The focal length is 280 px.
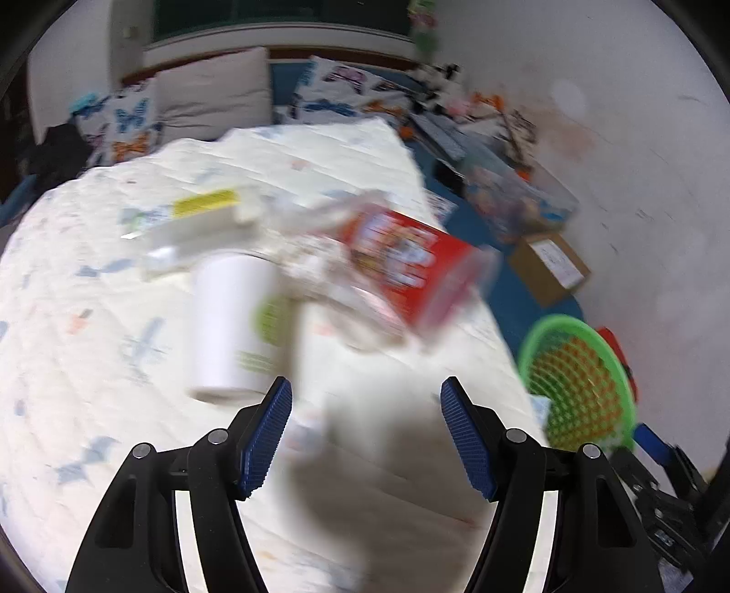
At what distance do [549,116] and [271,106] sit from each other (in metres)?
1.276

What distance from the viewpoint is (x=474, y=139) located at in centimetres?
83.1

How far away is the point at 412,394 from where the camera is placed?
200 mm

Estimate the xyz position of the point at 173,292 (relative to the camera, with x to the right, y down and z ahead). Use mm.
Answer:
(-169, -16, 208)

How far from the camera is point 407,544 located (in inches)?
5.34

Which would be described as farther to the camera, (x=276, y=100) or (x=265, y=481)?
(x=276, y=100)

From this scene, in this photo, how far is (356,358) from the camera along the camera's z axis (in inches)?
8.20

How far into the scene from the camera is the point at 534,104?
77.5cm

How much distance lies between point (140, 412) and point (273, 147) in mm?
393

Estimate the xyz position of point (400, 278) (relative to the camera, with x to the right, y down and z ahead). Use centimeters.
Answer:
(2.5, -2.2, 19.0)

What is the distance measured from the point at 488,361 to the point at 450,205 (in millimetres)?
833

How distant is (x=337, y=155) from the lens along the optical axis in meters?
0.374

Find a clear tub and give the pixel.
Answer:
[402, 278]

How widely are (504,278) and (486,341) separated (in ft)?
2.043

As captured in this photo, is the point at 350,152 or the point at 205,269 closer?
the point at 205,269

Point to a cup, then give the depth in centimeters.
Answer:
[233, 329], 14.4 centimeters

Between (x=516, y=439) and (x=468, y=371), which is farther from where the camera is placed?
(x=468, y=371)

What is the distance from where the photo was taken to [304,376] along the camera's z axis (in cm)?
19.3

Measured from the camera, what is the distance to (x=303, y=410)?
7.06 inches
